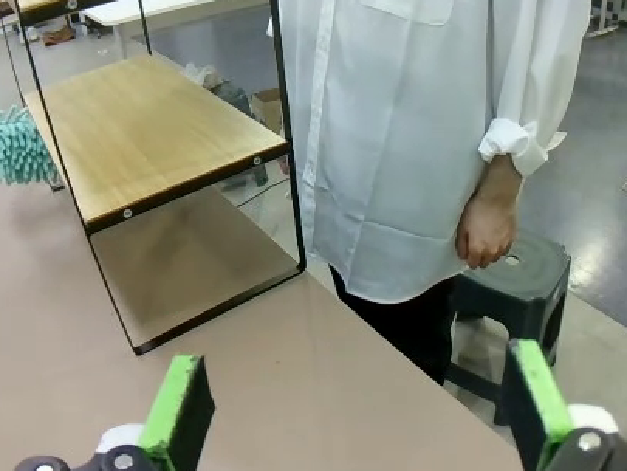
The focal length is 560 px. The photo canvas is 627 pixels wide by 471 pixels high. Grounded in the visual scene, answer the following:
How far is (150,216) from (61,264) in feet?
0.457

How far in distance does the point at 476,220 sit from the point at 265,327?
283mm

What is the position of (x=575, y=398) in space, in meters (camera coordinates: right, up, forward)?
(0.710, -0.456, 1.368)

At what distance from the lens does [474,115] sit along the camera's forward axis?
602 millimetres

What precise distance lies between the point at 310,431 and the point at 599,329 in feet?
4.662

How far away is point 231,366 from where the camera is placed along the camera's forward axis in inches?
20.45

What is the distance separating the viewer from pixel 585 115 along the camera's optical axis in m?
2.763

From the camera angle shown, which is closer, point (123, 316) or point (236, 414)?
point (236, 414)

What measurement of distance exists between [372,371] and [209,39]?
4130mm

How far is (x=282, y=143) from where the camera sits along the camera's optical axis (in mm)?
525

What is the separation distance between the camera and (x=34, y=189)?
0.811m

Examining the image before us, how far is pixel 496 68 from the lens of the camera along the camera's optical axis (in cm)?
57.1

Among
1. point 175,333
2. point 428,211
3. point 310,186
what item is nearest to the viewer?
point 175,333

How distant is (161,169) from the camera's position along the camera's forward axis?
0.498 metres

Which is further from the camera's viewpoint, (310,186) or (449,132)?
(310,186)

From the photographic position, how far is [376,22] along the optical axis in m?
0.603

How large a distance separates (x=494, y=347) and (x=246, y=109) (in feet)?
4.660

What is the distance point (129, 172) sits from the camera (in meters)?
0.499

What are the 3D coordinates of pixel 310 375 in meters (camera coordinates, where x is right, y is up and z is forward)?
(-0.003, -0.130, 0.506)

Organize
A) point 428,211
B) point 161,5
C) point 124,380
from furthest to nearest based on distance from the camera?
point 161,5, point 428,211, point 124,380

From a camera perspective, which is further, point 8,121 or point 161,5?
point 161,5

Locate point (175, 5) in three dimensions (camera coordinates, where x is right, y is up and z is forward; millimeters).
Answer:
(-476, 776, 1747)

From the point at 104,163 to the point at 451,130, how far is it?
382 mm
